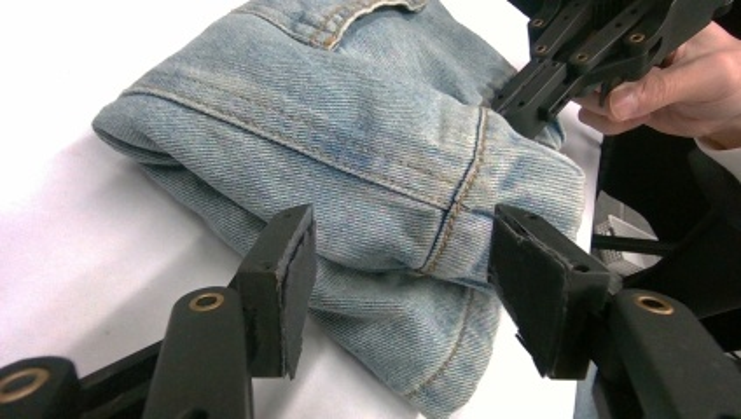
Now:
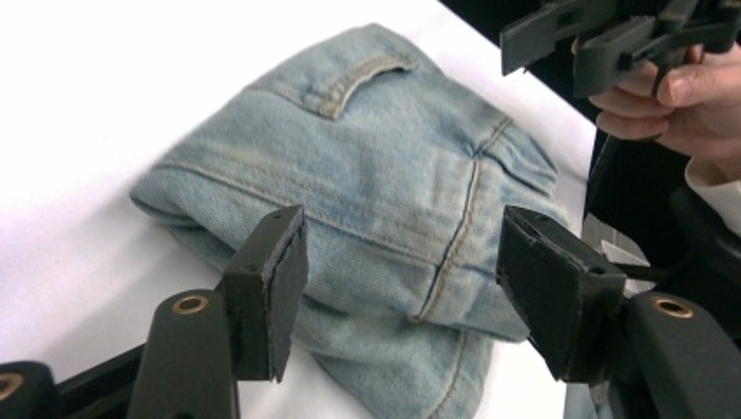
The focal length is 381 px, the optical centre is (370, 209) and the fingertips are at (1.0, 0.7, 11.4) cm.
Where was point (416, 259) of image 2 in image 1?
[421, 202]
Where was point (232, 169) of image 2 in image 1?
[210, 97]
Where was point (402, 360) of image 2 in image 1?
[404, 314]
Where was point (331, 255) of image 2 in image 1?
[324, 197]
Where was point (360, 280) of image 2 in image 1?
[357, 226]
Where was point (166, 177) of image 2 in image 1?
[134, 104]
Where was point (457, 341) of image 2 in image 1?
[462, 297]
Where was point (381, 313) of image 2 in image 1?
[381, 264]
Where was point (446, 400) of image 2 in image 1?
[452, 358]
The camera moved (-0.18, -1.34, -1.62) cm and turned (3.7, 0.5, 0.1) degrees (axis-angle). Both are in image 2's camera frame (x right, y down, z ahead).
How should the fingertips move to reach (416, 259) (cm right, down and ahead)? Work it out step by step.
Same point in image 1: (421, 202)
Lens distortion: small
With the camera's turn undone = (421, 202) rotated by (-3.7, -0.5, -0.1) degrees = (418, 227)
Shift in y = 227 − 259 = -32 px
Pixels from centre = 227 − 209 = 18 px
Depth = (focal length × move down − pixels from centre × move ahead) ÷ shift = (381 × (-1.34) − 18 × (-1.62)) ÷ (-32) = (-510.54 − (-29.16)) ÷ (-32) = -481.38 ÷ (-32) = 15.0 cm
Right of the camera = (x − centre x) × depth ÷ focal length = (416 − 370) × 15.0 ÷ 381 = 1.8 cm
Down from the camera = (y − centre y) × depth ÷ focal length = (259 − 209) × 15.0 ÷ 381 = 2.0 cm
Offset = (right, down, depth) − fingertips = (1.8, 2.0, 15.0) − (1.0, 0.7, 11.4) = (0.8, 1.3, 3.6) cm
Would the fingertips close on that exact spot? no
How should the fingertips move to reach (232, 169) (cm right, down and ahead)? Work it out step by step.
Same point in image 1: (210, 97)
Lens distortion: small
With the camera's turn undone = (210, 97) rotated by (-3.7, -0.5, -0.1) degrees = (209, 123)
Shift in y = 123 − 169 = -46 px
Pixels from centre = 123 − 209 = -86 px
Depth = (focal length × move down − pixels from centre × move ahead) ÷ shift = (381 × (-1.34) − (-86) × (-1.62)) ÷ (-46) = (-510.54 − 139.32) ÷ (-46) = -649.86 ÷ (-46) = 14.1 cm
Right of the camera = (x − centre x) × depth ÷ focal length = (232 − 370) × 14.1 ÷ 381 = -5.1 cm
Down from the camera = (y − centre y) × depth ÷ focal length = (169 − 209) × 14.1 ÷ 381 = -1.5 cm
Offset = (right, down, depth) − fingertips = (-5.1, -1.5, 14.1) − (1.0, 0.7, 11.4) = (-6.1, -2.2, 2.7) cm
Would the fingertips close on that exact spot? no
